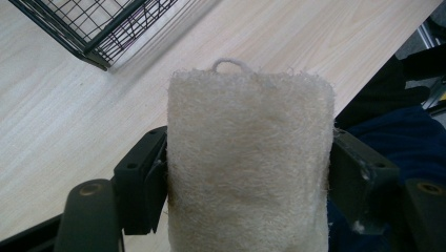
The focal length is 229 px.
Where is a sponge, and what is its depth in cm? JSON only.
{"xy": [249, 163], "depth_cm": 6.9}
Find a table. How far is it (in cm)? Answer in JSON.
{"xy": [63, 116], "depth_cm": 19.3}
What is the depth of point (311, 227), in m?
0.074
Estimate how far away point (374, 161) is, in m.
0.070
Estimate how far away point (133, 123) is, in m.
0.210
